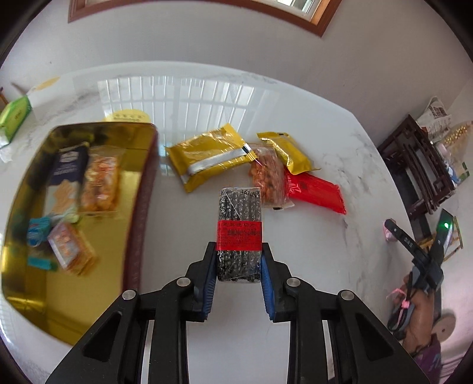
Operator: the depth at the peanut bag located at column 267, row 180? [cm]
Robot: 22.1
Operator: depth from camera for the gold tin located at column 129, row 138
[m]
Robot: 0.191
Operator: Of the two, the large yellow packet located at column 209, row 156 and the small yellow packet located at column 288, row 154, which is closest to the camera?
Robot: large yellow packet
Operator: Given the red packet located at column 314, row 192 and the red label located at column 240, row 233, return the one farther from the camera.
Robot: red packet
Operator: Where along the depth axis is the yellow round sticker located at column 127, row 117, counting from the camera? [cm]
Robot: 24.1
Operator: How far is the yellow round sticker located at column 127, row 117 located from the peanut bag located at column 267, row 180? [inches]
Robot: 9.8
